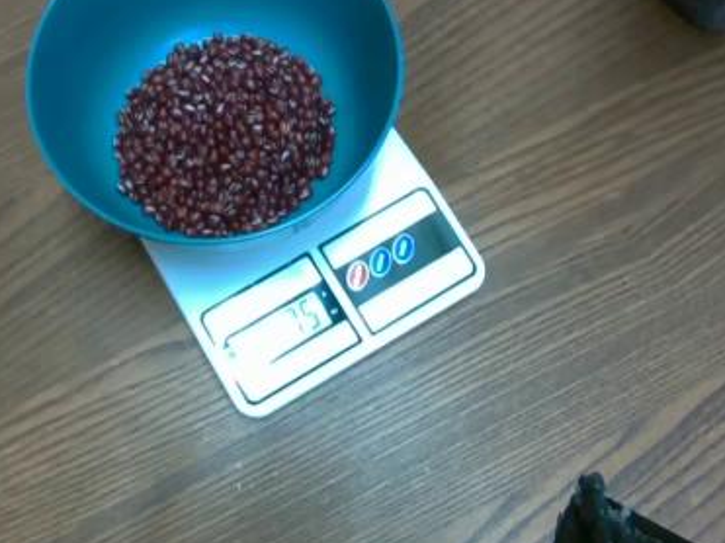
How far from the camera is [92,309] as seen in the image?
34.1cm

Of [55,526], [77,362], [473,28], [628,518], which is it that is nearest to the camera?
[628,518]

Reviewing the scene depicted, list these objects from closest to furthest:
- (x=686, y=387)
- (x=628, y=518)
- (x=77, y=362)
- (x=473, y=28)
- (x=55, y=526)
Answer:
(x=628, y=518), (x=55, y=526), (x=77, y=362), (x=686, y=387), (x=473, y=28)

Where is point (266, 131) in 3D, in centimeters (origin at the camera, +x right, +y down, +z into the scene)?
(-5.0, -7.1, 32.2)

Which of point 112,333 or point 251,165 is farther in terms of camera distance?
point 112,333

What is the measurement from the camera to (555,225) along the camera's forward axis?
0.380 metres

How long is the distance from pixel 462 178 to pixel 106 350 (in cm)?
22.6

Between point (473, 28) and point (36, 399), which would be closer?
point (36, 399)

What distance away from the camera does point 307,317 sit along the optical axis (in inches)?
13.14

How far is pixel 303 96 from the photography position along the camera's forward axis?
1.096ft

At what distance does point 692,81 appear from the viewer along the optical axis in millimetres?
415

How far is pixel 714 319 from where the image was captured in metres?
0.373

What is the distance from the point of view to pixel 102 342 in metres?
0.337

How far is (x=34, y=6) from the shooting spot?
394mm

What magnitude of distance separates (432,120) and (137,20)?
17.8 centimetres

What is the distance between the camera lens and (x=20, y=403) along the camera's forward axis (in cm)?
32.2

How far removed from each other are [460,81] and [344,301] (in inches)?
6.32

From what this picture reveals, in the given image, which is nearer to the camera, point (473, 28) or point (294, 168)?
point (294, 168)

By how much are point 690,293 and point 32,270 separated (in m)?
0.369

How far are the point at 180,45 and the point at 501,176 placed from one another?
19.6 centimetres

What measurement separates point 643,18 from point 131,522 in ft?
1.385

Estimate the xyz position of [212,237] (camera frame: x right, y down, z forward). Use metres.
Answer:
(-0.075, -0.017, 0.308)

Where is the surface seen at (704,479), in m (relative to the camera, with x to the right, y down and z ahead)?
(0.171, 0.106, 0.348)
